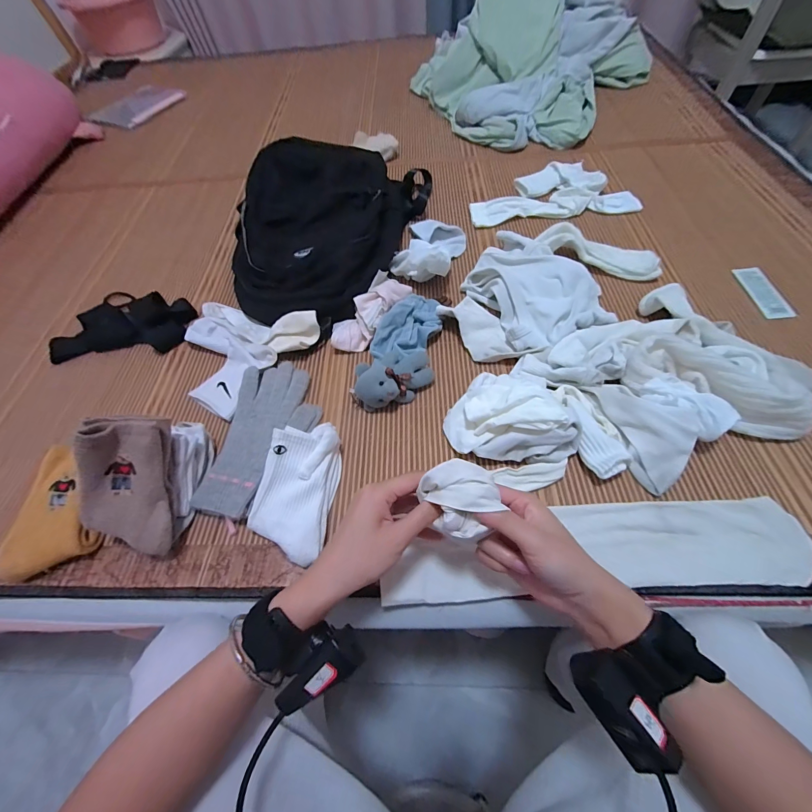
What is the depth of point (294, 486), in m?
0.368
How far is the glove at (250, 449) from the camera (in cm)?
45.1
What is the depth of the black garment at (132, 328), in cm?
60.3
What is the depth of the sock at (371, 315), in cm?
53.4
